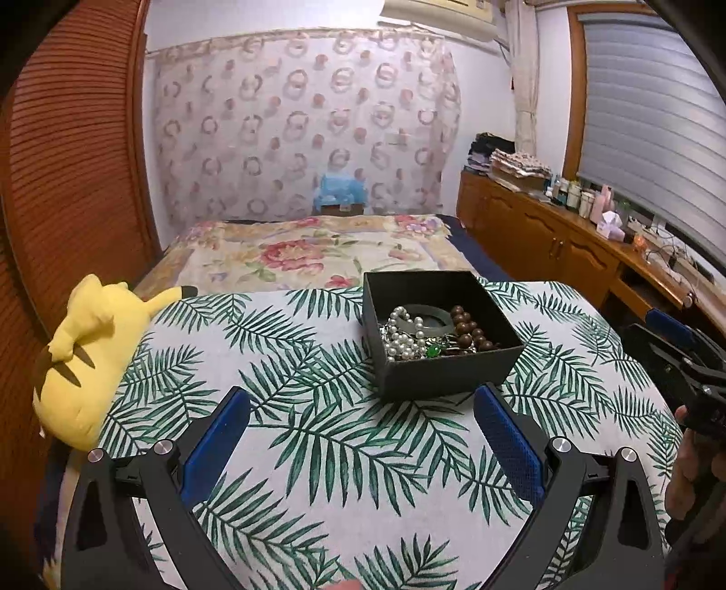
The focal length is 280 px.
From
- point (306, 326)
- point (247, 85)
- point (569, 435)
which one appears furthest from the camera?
point (247, 85)

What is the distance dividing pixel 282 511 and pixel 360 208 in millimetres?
1915

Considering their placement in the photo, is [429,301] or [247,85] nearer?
[429,301]

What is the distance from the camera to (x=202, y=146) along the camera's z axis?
4.955 ft

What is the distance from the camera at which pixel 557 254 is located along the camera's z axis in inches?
47.09

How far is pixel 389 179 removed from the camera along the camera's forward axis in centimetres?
195.1

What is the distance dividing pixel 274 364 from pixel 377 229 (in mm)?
1149

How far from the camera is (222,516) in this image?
0.461 ft

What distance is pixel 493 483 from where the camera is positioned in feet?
0.561

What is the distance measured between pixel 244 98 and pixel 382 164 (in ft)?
3.753

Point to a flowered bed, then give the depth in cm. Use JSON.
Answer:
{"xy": [313, 254], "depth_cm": 108.5}

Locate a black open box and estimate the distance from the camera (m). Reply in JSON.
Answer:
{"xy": [447, 377], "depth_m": 0.220}

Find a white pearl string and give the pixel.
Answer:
[403,336]

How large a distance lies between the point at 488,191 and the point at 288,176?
1438mm

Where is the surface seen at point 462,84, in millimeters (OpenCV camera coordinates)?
(767, -1735, 1536)

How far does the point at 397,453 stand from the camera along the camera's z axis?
0.646ft

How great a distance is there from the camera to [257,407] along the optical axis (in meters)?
0.223

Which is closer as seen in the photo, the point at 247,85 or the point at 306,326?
the point at 306,326

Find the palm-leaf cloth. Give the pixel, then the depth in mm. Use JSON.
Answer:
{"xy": [318, 436], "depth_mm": 206}

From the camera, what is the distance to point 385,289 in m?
0.305

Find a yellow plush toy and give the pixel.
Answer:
(86, 345)

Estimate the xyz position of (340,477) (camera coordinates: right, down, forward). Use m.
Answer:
(-0.016, 0.124, 0.179)
